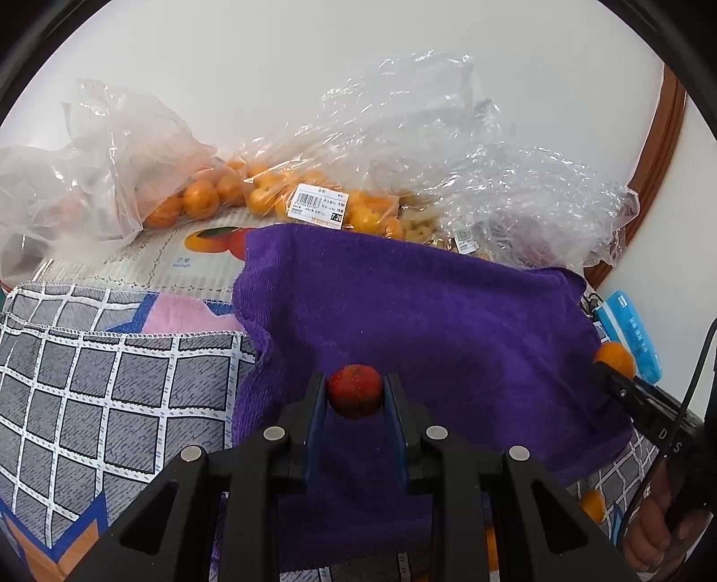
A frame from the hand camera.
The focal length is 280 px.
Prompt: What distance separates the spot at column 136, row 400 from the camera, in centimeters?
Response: 11.5 cm

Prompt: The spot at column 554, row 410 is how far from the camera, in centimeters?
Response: 18.0 cm

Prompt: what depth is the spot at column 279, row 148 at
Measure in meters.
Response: 0.235 m

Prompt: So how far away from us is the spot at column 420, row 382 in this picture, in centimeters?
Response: 17.3 cm

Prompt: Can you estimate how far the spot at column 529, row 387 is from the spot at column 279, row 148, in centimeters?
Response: 32.1 cm

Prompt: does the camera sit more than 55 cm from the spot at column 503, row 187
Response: No

